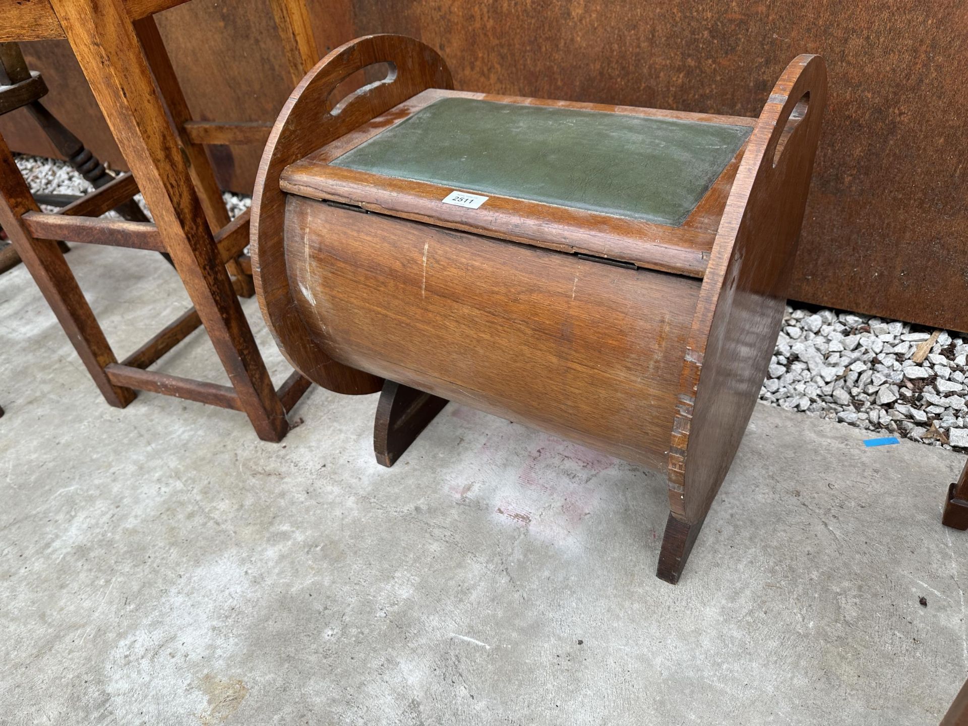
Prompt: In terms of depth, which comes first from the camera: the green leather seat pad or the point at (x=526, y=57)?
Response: green leather seat pad

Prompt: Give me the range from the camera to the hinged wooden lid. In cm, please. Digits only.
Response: 79

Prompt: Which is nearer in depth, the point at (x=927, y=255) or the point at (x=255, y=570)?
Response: point at (x=255, y=570)

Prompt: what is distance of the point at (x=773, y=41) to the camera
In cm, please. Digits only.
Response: 106

